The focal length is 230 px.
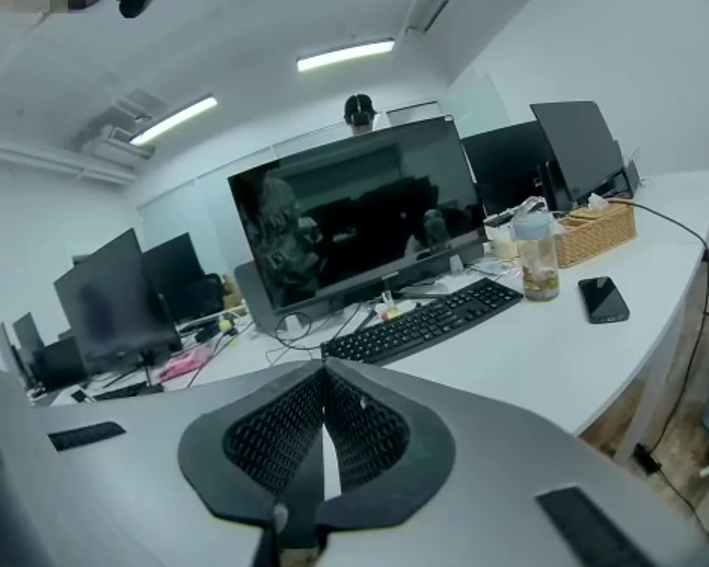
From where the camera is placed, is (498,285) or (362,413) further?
(498,285)

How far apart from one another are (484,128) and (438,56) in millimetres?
1544

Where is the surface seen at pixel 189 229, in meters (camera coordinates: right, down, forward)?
(-2.324, -0.706, 2.656)

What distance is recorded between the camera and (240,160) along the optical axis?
100.05 inches

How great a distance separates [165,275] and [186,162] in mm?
2727

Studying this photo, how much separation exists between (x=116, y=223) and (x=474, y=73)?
545.7 cm

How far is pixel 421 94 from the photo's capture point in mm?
2654

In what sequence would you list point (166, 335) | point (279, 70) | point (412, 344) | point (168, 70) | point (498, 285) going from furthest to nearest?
point (279, 70)
point (168, 70)
point (166, 335)
point (498, 285)
point (412, 344)

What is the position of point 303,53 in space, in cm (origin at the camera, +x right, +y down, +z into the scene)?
(-61.2, -316.0, 215.9)

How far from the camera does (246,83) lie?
7.272ft

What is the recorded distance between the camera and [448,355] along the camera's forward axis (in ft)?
1.259

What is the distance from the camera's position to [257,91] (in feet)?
7.503

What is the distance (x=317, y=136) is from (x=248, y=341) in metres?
2.891

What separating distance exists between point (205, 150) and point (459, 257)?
340.3 centimetres

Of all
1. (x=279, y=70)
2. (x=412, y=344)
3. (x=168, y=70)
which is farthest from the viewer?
(x=279, y=70)

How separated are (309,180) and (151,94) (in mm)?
3427

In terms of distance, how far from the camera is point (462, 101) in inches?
98.71

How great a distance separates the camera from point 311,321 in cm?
70.2

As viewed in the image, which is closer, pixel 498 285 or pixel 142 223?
pixel 498 285

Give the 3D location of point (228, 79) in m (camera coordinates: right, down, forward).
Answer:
(-1.701, -2.820, 2.108)

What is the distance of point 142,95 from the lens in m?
1.535

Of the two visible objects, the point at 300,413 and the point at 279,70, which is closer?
the point at 300,413

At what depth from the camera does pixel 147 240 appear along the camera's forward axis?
2.577m
